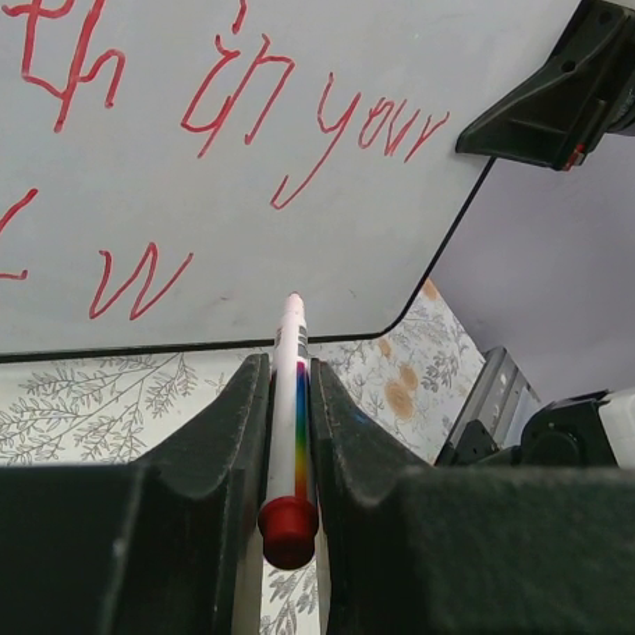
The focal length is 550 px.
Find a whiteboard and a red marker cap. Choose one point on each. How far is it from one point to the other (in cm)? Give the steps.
Whiteboard: at (116, 155), depth ≈ 22.3 cm
Red marker cap: at (288, 520), depth ≈ 8.7 cm
Difference across the image ≈ 12.0 cm
Depth difference = 22.3 - 8.7 = 13.6 cm
Straight-line distance = sqrt(difference across the image^2 + depth difference^2) = sqrt(12.0^2 + 13.6^2) = 18.1 cm
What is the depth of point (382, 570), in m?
0.05
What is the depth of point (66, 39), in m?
0.19
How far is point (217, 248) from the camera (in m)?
0.29
